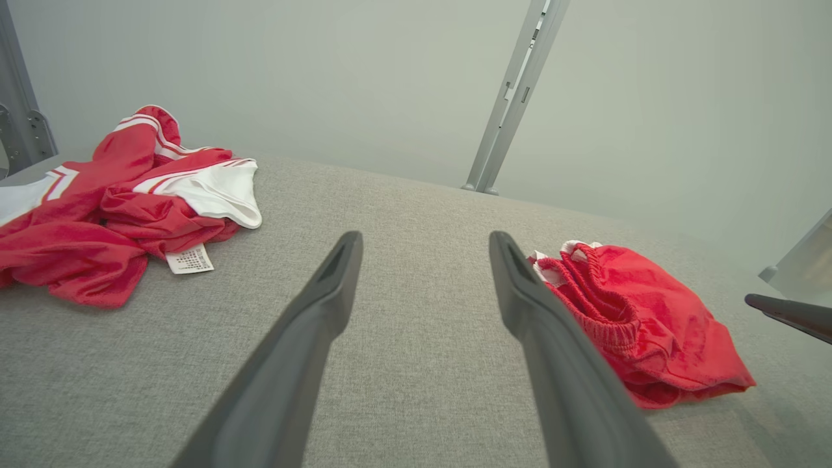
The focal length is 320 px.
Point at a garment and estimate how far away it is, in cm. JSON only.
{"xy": [660, 338], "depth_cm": 21.0}
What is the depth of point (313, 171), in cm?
42.0
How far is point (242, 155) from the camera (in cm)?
42.1
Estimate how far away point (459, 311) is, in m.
0.262
